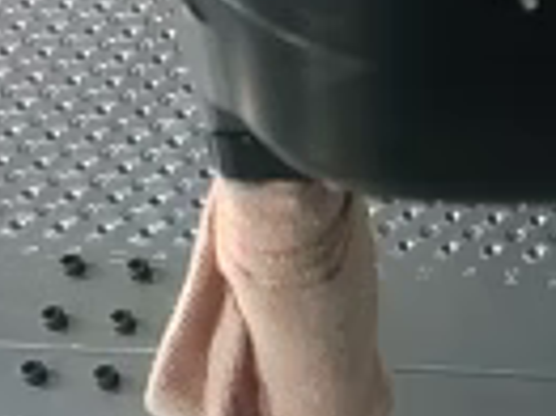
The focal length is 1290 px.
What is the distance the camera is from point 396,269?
0.579 meters

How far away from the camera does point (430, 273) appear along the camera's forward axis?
1.888 feet

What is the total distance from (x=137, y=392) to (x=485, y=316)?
15.1cm

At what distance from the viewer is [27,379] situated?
55.6 centimetres

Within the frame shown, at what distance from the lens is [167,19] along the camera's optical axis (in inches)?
28.28

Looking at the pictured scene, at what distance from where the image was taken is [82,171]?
643 millimetres

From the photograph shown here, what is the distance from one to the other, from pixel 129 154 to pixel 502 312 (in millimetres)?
204

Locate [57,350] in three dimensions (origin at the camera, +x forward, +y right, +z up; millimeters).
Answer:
(567, -93, -61)

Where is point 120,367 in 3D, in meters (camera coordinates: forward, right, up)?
(0.557, -0.066, -0.067)

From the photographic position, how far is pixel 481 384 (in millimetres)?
530

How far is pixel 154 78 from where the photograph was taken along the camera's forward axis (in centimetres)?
68.7

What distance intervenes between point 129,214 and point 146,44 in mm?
122

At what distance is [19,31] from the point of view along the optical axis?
2.371 feet

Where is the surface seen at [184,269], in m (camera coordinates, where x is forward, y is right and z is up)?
(0.592, -0.041, -0.028)

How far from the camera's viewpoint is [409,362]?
54.1 centimetres
